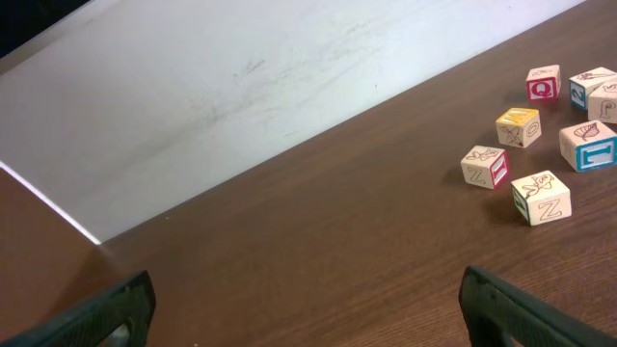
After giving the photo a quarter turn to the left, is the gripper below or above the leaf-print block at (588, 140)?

below

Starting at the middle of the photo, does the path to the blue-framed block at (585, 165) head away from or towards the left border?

away from

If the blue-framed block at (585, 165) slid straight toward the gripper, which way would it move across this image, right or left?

left

